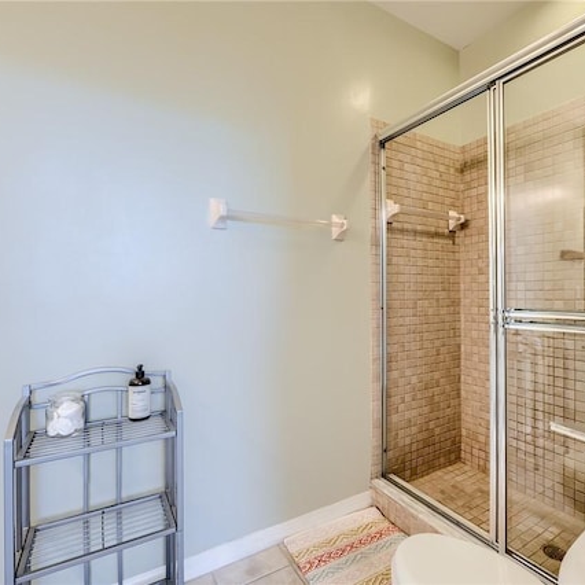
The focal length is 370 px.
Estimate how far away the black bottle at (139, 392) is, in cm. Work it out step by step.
Endpoints: (139, 364), (139, 420)
Real size ≈ 18.5 cm
Size in the image = 420 - 364 = 56 px
Depth = focal length × real size / size in the image = 370 × 18.5 / 56 = 122.2 cm
